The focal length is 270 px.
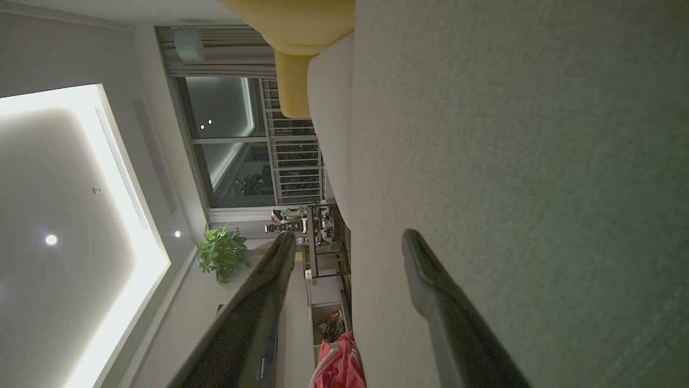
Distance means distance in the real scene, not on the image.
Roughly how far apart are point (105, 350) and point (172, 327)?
1.892ft

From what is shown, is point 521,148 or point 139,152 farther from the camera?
point 139,152

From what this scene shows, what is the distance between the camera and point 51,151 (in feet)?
6.320

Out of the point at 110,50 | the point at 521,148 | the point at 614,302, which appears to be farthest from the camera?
the point at 110,50

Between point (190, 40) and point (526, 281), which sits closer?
point (526, 281)

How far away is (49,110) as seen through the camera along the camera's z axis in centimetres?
191.7

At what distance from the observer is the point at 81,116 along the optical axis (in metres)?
2.184

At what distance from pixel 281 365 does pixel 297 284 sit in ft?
2.975

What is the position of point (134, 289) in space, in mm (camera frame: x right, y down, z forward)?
(-2194, 1025, 2694)

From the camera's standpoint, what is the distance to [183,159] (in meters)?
3.350

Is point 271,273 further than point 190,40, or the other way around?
point 190,40

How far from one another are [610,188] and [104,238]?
328.5 cm

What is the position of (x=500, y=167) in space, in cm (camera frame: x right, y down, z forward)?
(6.8, -1.1, 11.6)

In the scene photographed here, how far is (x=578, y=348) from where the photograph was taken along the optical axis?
0.093 meters

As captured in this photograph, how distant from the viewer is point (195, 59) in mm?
2737

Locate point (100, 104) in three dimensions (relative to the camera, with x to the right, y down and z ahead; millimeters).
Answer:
(-2235, -792, 2347)

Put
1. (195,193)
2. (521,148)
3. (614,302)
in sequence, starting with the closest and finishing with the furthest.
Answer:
(614,302), (521,148), (195,193)

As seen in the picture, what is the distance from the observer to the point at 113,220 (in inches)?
98.20

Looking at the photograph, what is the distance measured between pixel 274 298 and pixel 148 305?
3629mm

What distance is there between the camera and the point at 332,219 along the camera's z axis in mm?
3006

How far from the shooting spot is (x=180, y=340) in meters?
2.617

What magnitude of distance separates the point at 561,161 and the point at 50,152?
297.4 centimetres

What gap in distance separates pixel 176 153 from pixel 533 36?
3.908 metres
